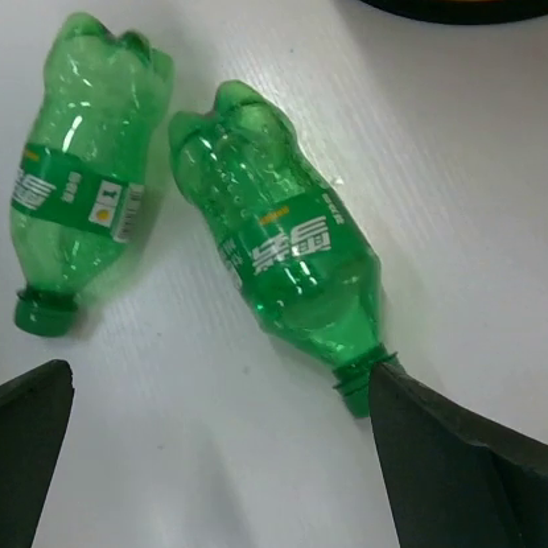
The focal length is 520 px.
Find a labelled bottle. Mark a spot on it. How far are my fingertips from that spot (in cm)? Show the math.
Where the fingertips would meet: pixel (217, 374), depth ≈ 14.9 cm
Labelled bottle: pixel (77, 196), depth ≈ 24.6 cm
Forward = object depth - fingertip depth = 24.6 - 14.9 = 9.7 cm
Right of the fingertips ≈ -7.0 cm
Down from the fingertips ≈ -7.2 cm
Distance = √(forward² + right² + down²) = √(9.7² + (-7.0)² + (-7.2)²) = 14.0 cm
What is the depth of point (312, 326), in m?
0.220
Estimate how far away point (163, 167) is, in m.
0.292
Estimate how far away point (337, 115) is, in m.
0.272
